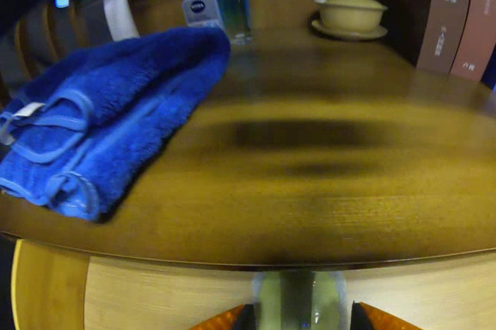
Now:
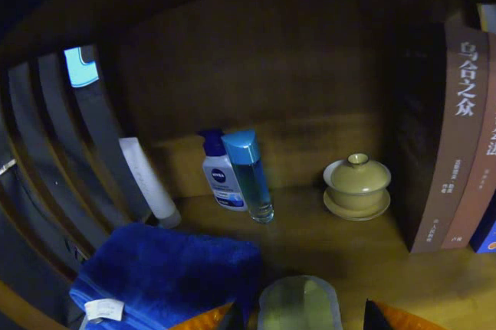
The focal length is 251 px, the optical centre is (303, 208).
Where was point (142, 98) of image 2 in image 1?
out of view
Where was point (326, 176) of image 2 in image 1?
[316, 2]
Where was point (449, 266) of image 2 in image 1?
[464, 91]
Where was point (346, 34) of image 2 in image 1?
out of view
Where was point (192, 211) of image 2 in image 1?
hidden
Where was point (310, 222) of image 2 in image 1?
[294, 44]
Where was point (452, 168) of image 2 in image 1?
out of view
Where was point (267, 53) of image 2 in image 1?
out of view
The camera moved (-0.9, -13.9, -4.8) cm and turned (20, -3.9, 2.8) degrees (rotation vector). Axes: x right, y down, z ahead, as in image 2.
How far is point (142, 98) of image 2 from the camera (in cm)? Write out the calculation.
In image 1: out of view, so can't triangulate
Depth by eye: about 27.4 cm
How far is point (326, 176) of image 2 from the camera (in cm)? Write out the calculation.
In image 1: (316, 2)
Lens distortion: too large to triangulate
Depth by eye: about 31.0 cm
